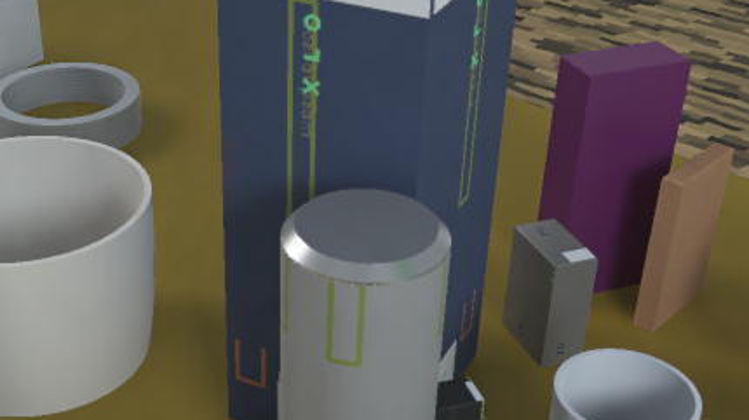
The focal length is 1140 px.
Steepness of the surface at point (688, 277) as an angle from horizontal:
90 degrees
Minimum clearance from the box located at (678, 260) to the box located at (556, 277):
4cm
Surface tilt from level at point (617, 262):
90 degrees
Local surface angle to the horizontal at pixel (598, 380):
88 degrees
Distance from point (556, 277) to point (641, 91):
9cm
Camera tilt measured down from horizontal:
30 degrees
